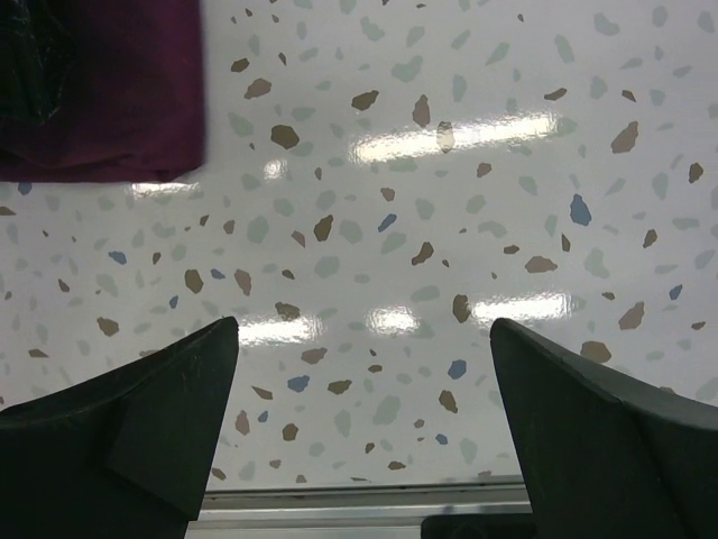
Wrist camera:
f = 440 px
1. Given 0.1 meters, is pixel (677, 511) nearer the camera than that? Return a boolean.
True
2. What's the distance from my viewpoint to pixel (393, 347)? Measure in m. Tell me briefly.
0.327 meters or so.
3. Tell me which of the wrap seen at (123, 90) and pixel (544, 356) is more distant from the lens. Answer in a sentence.
The wrap seen at (123, 90) is further away.
4. So how far away from us is pixel (688, 364) in this picture? Measure in m. Answer in a sentence.
Its depth is about 0.302 meters.
5. how far is it pixel (646, 264) to the wrap seen at (123, 90)
Measure in m. Answer in a sentence.
I get 0.374 meters.
